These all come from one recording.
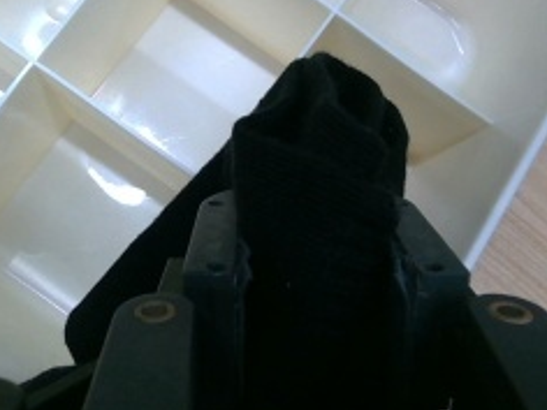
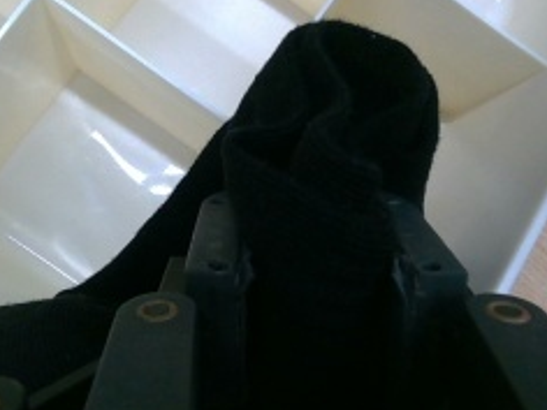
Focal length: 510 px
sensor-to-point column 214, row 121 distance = 104 mm.
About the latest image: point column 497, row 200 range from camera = 119 mm.
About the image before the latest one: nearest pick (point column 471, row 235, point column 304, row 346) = Point column 304, row 346.
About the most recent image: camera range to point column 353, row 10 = 157 mm.
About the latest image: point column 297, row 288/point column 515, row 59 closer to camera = Point column 297, row 288.
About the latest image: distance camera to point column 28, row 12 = 115 mm.
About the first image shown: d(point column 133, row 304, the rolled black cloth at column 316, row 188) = 33 mm.
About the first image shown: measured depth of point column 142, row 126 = 181 mm.
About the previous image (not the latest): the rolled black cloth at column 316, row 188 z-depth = 82 mm.
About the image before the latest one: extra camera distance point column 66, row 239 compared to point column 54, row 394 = 108 mm.
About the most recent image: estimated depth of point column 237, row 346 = 76 mm.
